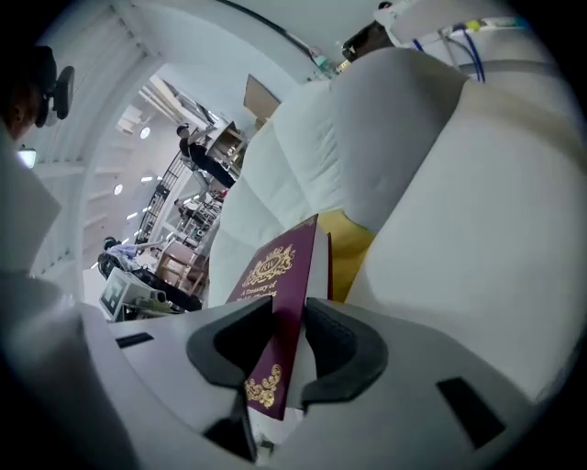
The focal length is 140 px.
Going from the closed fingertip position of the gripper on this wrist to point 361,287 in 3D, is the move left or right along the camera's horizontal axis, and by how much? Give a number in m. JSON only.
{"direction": "right", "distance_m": 0.093}

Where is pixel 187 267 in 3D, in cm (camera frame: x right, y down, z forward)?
(-191.5, 63.5, 211.4)

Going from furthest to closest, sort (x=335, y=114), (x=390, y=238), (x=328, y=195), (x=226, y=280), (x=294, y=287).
(x=226, y=280), (x=328, y=195), (x=335, y=114), (x=390, y=238), (x=294, y=287)

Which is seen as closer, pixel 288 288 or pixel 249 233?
pixel 288 288

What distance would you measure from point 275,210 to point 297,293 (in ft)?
1.349

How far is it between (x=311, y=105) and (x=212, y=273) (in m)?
0.660

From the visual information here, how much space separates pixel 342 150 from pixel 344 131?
0.124 feet

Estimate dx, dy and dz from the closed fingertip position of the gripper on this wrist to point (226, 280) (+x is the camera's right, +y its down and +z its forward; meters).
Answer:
(-0.239, 0.122, 0.356)

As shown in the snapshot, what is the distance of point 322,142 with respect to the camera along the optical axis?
0.298m

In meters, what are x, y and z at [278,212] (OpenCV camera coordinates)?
(-0.055, -0.072, 0.495)

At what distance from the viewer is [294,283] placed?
0.124 meters

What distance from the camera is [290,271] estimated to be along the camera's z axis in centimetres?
13.7

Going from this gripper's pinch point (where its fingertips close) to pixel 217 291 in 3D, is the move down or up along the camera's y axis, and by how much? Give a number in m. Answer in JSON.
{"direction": "down", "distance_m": 0.171}

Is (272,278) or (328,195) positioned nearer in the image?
(272,278)

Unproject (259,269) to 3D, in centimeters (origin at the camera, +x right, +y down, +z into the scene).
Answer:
(-4.6, 4.9, 17.8)

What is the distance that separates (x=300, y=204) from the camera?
44.5 cm

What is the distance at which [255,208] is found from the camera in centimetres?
52.6

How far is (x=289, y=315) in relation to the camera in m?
0.106

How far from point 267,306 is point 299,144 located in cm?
39.0

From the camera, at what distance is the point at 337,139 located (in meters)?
0.259

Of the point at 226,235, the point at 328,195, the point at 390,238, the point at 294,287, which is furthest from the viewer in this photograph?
the point at 226,235

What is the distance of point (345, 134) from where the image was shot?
0.773 feet

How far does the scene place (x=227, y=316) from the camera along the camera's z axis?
72 millimetres

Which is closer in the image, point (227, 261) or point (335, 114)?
point (335, 114)

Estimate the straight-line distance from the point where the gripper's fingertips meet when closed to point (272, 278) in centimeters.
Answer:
4.2

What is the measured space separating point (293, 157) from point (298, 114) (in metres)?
0.123

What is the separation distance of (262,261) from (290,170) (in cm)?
32.7
